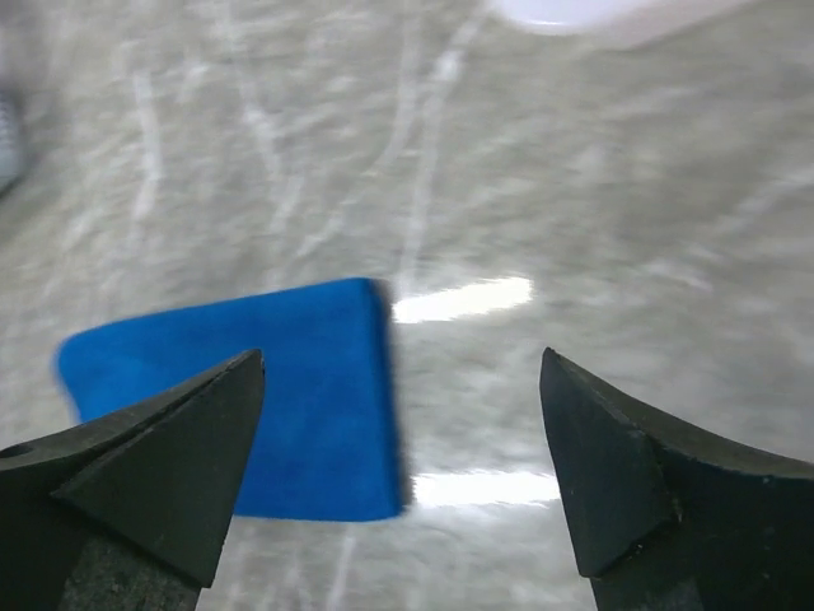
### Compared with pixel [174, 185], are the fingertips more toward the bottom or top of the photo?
bottom

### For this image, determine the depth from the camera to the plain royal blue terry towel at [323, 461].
31.3 centimeters

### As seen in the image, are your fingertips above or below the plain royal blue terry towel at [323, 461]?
above

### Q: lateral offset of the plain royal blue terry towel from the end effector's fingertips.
left: 5.3 centimeters

